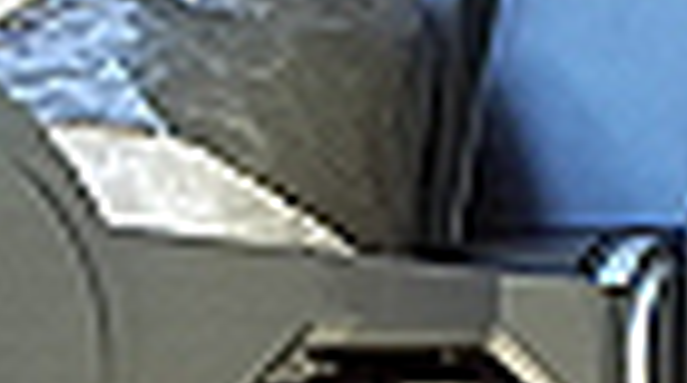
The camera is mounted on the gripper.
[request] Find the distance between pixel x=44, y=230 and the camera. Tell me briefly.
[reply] From the lens, pixel x=44, y=230 is about 180 millimeters away.
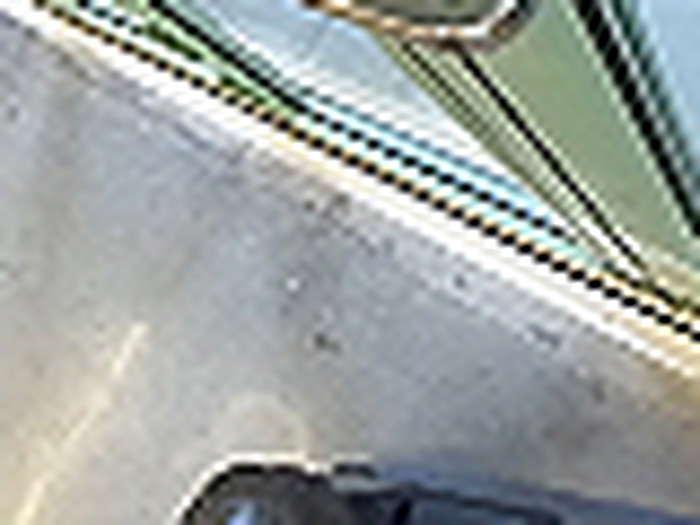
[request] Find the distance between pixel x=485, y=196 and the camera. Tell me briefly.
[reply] From the lens, pixel x=485, y=196 is about 1360 millimeters away.
